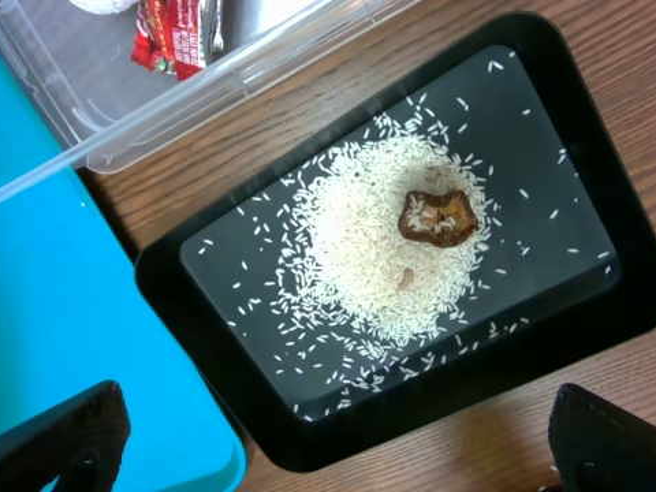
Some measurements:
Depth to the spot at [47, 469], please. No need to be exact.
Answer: 7 cm
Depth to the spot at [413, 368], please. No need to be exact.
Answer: 31 cm
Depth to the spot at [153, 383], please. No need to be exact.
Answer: 35 cm
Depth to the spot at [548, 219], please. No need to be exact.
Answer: 27 cm
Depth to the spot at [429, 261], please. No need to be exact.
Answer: 28 cm
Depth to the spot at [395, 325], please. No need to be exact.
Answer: 30 cm
